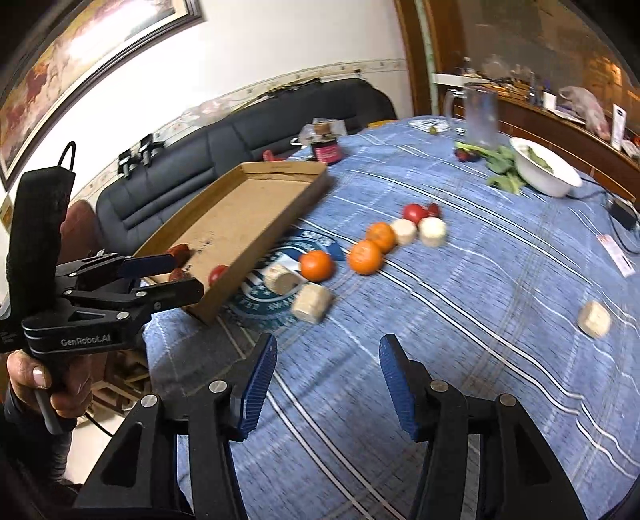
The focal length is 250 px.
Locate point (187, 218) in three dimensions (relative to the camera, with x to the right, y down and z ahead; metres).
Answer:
(-0.244, -0.100, 0.376)

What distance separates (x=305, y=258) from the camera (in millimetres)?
251

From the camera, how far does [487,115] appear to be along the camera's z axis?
0.331m

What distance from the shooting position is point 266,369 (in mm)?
98

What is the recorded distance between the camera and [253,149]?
3.536 ft

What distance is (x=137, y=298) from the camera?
11.3 cm

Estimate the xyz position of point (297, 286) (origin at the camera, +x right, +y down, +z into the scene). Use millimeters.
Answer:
(-30, 11, 257)

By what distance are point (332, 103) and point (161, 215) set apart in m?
1.087

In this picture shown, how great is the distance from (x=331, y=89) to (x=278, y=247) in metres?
1.247

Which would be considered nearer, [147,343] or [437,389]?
[437,389]

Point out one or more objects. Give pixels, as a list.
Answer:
- framed painting [80,52]

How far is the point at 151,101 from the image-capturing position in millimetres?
853

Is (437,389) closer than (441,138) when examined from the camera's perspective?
Yes

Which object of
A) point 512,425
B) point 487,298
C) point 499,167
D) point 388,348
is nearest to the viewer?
point 512,425

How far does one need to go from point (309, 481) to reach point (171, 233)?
401mm

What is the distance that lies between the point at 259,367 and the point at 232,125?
4.261 ft

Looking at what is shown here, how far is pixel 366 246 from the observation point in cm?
23.7

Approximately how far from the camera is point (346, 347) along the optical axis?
0.649ft
